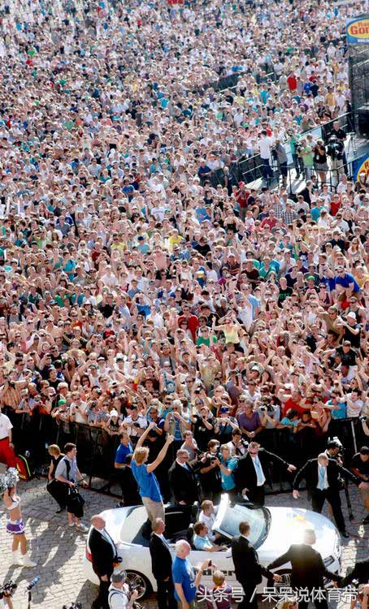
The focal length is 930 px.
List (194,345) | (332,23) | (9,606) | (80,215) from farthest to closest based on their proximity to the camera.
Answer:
(332,23) > (80,215) > (194,345) > (9,606)

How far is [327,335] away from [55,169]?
1212 cm

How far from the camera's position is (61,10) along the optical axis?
42281mm

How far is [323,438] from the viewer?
12930mm

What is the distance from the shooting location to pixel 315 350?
584 inches

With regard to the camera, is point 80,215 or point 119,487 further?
point 80,215

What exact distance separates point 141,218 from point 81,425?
7775 millimetres

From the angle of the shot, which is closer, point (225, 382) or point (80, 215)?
point (225, 382)

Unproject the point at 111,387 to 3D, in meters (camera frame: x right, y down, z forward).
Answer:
(-1.14, 1.31, 14.53)

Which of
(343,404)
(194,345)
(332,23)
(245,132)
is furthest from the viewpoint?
(332,23)

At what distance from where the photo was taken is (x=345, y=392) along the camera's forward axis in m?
13.8

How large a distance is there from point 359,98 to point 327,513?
1591 cm

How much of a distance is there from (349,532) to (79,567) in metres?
3.57

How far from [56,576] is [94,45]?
28998 mm

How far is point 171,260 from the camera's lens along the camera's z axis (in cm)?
1922

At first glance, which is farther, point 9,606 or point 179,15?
point 179,15

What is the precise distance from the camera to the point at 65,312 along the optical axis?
17.2m

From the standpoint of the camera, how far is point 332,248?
17.9m

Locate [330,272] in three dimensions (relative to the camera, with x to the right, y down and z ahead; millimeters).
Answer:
(2601, -572, 16531)

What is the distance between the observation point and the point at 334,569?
10742 millimetres

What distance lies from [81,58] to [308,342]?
79.8ft

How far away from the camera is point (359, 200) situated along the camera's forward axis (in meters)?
20.2

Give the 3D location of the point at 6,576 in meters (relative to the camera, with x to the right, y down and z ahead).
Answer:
(-2.34, 3.58, 12.20)
